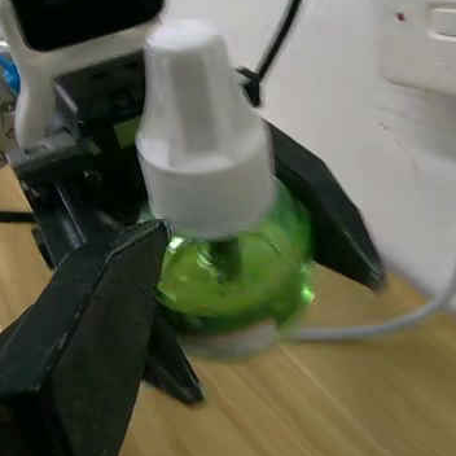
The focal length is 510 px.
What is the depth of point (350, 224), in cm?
13.7
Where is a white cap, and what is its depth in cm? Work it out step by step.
Position in the image: (204, 148)
Edge pixels: (175, 22), (223, 237)
Apparent size = √((223 - 175)² + (237 - 22)²) = 220 px
Physical size ≈ 4.7 cm
Distance = focal length × physical size / apparent size = 510 × 4.7 / 220 = 10.9 cm
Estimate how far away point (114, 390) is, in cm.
7.4
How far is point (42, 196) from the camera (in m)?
0.14
